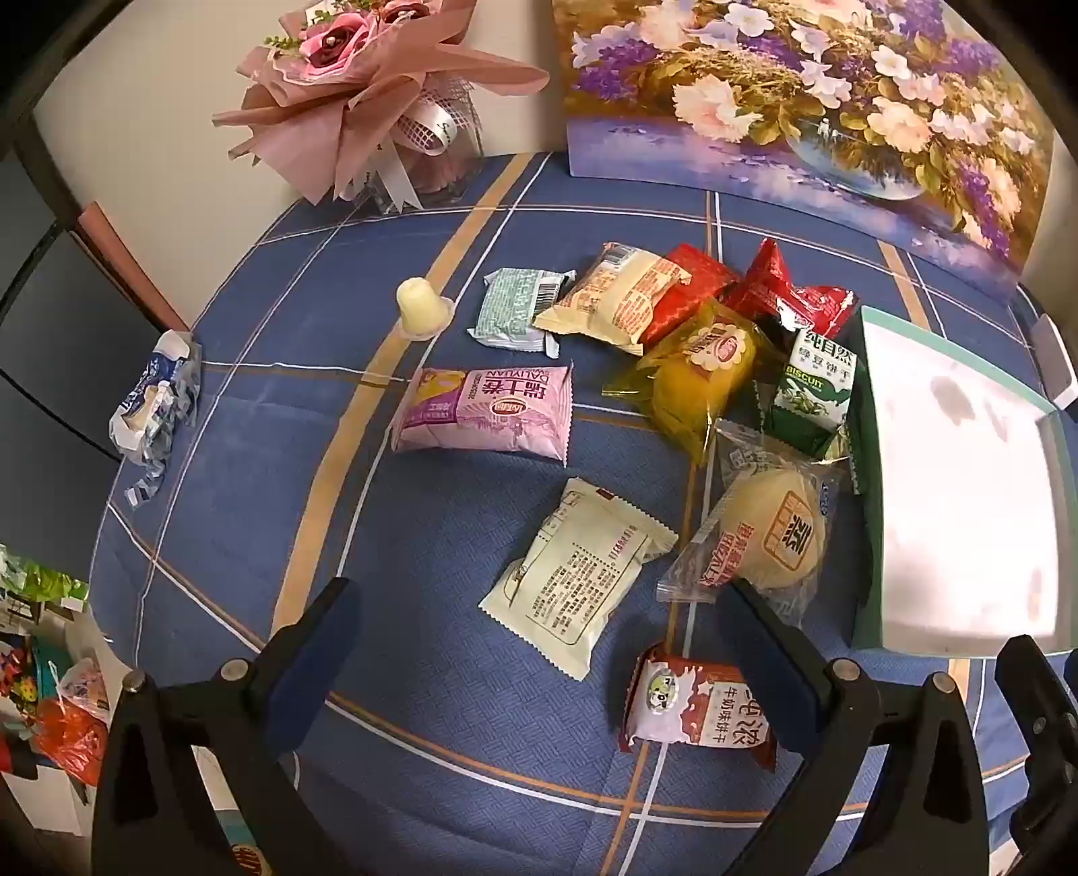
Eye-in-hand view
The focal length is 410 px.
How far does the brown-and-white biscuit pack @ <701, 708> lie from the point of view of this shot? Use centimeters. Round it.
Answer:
15
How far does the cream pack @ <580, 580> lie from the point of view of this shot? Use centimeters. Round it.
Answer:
19
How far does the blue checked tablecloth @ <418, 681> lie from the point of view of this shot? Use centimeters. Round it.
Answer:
19
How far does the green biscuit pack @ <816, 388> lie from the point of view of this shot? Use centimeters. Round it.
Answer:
18
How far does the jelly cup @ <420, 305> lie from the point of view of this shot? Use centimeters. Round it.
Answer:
28
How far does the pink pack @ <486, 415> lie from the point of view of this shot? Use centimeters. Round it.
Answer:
21
